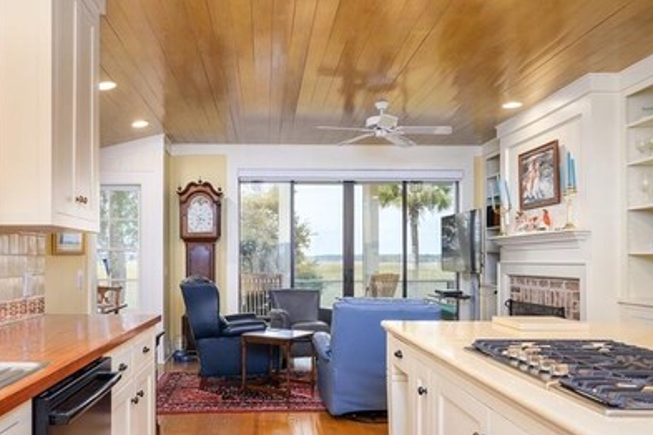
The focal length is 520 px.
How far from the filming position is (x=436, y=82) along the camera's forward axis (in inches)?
165

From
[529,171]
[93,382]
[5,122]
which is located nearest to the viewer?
[93,382]

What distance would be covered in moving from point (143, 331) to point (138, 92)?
7.72 feet

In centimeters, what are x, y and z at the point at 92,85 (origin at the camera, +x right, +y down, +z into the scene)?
(-116, -65, 252)

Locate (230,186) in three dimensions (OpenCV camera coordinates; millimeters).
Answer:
(-1156, -352, 6111)

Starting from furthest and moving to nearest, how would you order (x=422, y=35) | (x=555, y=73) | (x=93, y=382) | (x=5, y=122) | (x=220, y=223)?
1. (x=220, y=223)
2. (x=555, y=73)
3. (x=422, y=35)
4. (x=5, y=122)
5. (x=93, y=382)

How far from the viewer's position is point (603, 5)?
9.91 feet

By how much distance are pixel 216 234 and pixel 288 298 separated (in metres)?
1.09

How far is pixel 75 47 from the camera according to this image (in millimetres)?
2273

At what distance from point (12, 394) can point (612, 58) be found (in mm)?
4077

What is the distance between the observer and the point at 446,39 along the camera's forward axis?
335 cm

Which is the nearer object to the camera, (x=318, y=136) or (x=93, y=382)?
(x=93, y=382)

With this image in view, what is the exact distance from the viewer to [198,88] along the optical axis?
4.07m

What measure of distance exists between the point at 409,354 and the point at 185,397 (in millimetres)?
2780

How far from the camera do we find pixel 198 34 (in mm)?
3092

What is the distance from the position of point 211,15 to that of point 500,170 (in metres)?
3.72

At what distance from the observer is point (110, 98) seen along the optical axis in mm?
4130

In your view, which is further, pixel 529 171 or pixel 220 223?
pixel 220 223

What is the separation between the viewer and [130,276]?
547 cm

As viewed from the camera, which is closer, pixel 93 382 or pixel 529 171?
pixel 93 382

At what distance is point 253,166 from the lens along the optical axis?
6179mm

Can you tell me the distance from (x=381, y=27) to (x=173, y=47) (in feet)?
4.15

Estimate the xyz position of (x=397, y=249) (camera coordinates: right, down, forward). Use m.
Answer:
(0.86, 0.42, 6.54)
